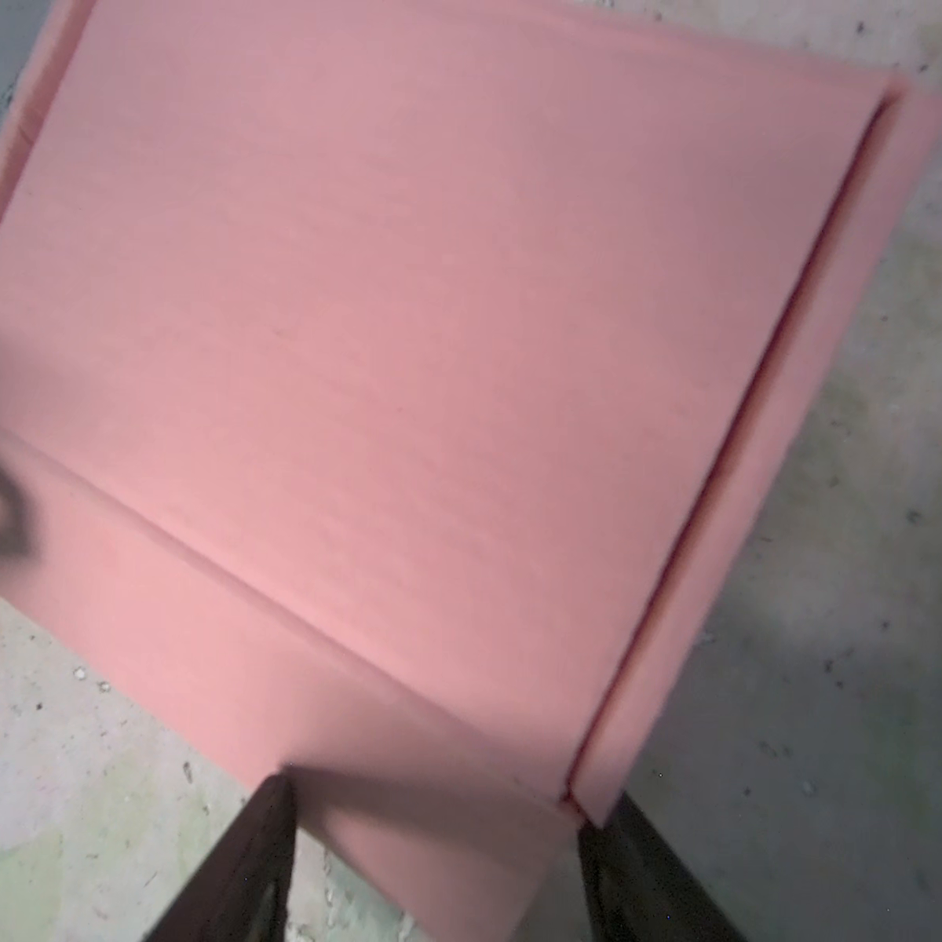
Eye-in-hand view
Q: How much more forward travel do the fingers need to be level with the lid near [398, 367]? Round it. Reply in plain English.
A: The approach-axis offset between the TCP and the lid near [398, 367] is 2 cm.
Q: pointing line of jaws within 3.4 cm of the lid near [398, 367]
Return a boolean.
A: false
